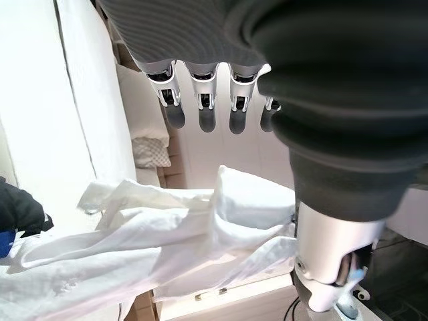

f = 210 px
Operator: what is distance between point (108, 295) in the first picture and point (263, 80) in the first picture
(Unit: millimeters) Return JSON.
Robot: {"result_mm": 353}
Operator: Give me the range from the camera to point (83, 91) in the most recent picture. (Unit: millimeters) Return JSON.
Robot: {"result_mm": 910}
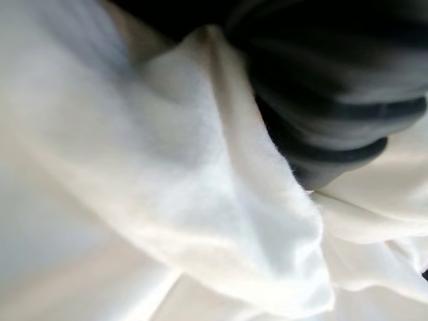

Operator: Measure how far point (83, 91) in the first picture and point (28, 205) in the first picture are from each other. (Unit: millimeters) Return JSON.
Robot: {"result_mm": 662}
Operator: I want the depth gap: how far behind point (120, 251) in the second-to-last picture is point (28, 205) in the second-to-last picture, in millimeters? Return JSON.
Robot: {"result_mm": 121}
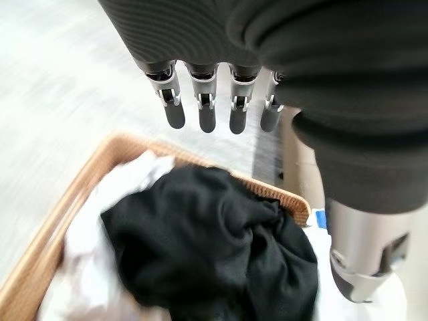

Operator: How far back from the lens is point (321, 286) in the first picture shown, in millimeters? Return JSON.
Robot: {"result_mm": 77}
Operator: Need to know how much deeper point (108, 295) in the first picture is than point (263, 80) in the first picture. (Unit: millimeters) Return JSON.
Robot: {"result_mm": 230}
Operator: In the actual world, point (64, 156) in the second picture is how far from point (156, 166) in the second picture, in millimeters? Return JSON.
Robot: {"result_mm": 29}
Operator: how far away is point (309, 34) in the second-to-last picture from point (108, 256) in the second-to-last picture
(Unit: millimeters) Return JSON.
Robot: {"result_mm": 93}
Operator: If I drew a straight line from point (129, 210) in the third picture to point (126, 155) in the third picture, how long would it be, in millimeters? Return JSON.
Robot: {"result_mm": 120}
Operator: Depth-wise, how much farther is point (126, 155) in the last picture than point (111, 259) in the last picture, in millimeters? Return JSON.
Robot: {"result_mm": 100}
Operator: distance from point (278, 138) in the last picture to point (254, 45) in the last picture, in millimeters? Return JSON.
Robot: {"result_mm": 912}
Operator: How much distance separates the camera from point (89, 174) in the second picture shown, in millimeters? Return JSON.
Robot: {"result_mm": 67}
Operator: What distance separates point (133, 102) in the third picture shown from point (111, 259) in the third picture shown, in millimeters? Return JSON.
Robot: {"result_mm": 625}
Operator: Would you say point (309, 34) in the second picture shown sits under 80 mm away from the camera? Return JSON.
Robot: {"result": true}
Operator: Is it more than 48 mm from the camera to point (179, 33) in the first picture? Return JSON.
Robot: {"result": true}
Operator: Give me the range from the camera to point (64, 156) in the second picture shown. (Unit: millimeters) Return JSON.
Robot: {"result_mm": 66}
